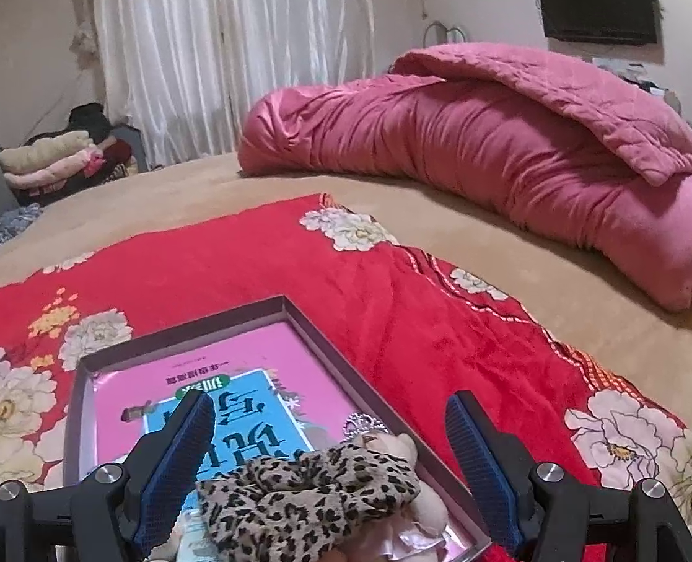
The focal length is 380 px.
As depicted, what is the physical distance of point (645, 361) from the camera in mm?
279

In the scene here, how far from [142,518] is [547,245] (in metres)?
0.588

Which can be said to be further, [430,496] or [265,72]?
[265,72]

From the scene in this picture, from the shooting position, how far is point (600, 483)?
189 millimetres

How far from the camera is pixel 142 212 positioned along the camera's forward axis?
34.65 inches

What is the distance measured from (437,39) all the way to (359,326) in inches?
131.86

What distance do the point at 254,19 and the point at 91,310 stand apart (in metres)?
2.756

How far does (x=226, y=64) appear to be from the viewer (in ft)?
7.847

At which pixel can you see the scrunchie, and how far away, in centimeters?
(302, 500), 15.0 centimeters

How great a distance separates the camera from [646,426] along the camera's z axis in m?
0.215

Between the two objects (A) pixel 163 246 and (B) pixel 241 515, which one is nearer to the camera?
(B) pixel 241 515

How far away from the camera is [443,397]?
0.273 metres

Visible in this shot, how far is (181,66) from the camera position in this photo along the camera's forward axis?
2238 mm

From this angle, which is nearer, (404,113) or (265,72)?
(404,113)

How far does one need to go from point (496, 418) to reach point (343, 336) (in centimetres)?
16.6

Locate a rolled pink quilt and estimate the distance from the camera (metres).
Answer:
(512, 161), 0.546 metres

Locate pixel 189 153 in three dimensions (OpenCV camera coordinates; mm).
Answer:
(-1147, -946, 2547)

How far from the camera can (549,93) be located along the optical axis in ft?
1.524

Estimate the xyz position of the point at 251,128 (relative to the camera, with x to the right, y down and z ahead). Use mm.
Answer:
(-277, -456, 1053)
